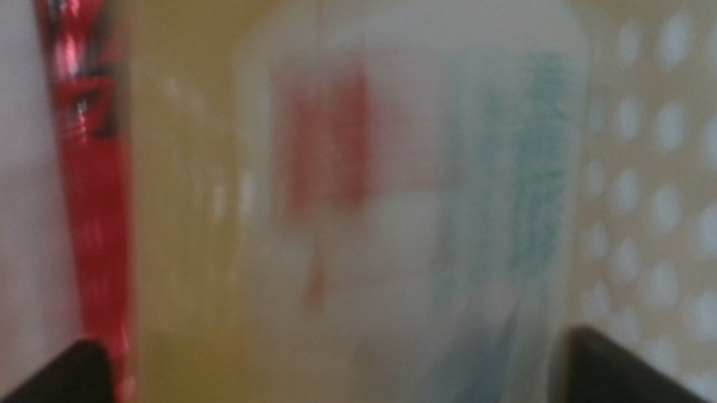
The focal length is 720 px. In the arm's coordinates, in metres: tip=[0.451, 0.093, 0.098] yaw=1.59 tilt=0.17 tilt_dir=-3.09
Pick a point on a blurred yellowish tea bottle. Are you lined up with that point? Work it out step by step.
Blurred yellowish tea bottle: pixel (354, 205)
Going straight down, the gripper lands at: (326, 242)
Error right in the image ≈ 0.009 m
Error up in the image ≈ 0.011 m
Image right, in the arm's axes = (cos(yaw), sin(yaw)) = (cos(1.59), sin(1.59)) = (-0.019, 1.000)
Image up, in the arm's axes = (-sin(yaw), cos(yaw)) = (-1.000, -0.019)
Move = error right × image right + error up × image up = 0.009 × (-0.019, 1.000) + 0.011 × (-1.000, -0.019) = (-0.011, 0.009) m
Goal = tip + move = (0.451, 0.093) + (-0.011, 0.009) = (0.440, 0.102) m
Length of the move = √((-0.011)² + 0.009²) = 0.014 m
Lined up (within 0.02 m)? 0.014 < 0.02, so yes
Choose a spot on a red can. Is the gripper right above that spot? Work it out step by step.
Red can: pixel (76, 110)
Going straight down, the gripper lands at: (326, 242)
Error right in the image ≈ -0.067 m
Error up in the image ≈ 0.040 m
Image right, in the arm's axes = (cos(yaw), sin(yaw)) = (cos(1.59), sin(1.59)) = (-0.019, 1.000)
Image up, in the arm's axes = (-sin(yaw), cos(yaw)) = (-1.000, -0.019)
Move = error right × image right + error up × image up = -0.067 × (-0.019, 1.000) + 0.040 × (-1.000, -0.019) = (-0.039, -0.068) m
Goal = tip + move = (0.451, 0.093) + (-0.039, -0.068) = (0.412, 0.025) m
Length of the move = √((-0.039)² + (-0.068)²) = 0.078 m
Lined up (within 0.02 m)? 0.078 ≥ 0.02, so no
